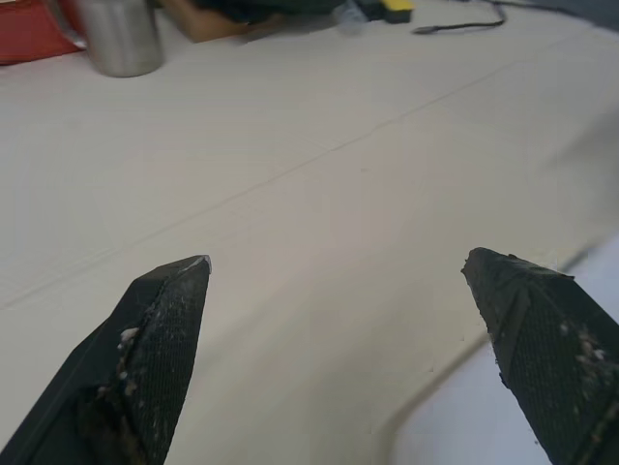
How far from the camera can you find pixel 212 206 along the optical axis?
0.266 metres

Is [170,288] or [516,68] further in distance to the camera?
[516,68]

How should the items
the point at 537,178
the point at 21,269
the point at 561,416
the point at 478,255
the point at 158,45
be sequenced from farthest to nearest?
the point at 158,45 > the point at 537,178 > the point at 21,269 > the point at 478,255 > the point at 561,416

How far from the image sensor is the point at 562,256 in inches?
9.30

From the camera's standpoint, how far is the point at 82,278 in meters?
0.224

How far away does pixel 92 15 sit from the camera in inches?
13.32

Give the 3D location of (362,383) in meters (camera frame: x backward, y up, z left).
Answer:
(-0.184, -0.072, -0.025)

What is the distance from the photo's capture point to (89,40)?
358mm

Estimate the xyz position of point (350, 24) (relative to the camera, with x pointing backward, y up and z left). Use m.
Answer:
(-0.477, 0.264, -0.052)

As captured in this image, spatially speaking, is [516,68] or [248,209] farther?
[516,68]

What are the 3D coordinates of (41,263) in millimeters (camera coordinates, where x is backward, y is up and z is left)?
(-230, -18, 164)

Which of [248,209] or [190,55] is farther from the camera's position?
[190,55]

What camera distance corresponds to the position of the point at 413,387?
18.2cm

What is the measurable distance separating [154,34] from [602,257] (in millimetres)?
424

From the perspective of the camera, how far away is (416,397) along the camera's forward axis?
17.9cm

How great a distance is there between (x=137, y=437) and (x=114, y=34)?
0.394 metres

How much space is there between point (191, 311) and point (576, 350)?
0.249 ft

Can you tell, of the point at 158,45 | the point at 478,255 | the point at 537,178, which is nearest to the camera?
the point at 478,255

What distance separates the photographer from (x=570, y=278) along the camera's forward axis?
0.076 meters

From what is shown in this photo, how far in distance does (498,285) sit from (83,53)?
0.481m

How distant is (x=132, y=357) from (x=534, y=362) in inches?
2.90

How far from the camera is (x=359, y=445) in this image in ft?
0.541

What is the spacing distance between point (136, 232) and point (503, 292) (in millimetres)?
226
